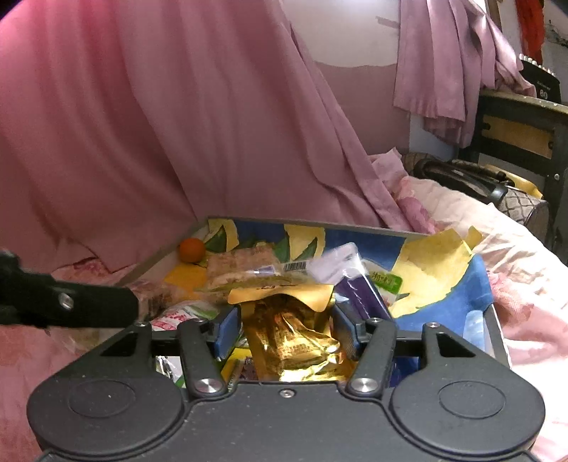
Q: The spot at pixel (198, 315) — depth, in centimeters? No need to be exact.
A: 20 cm.
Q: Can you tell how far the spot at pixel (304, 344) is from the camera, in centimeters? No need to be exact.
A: 12 cm.
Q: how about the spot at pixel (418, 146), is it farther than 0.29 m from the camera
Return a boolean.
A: True
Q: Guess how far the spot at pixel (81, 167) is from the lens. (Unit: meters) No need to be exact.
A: 0.32 m.
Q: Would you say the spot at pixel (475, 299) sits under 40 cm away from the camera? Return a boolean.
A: True
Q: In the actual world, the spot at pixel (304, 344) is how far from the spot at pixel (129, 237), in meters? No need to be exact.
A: 0.36 m.
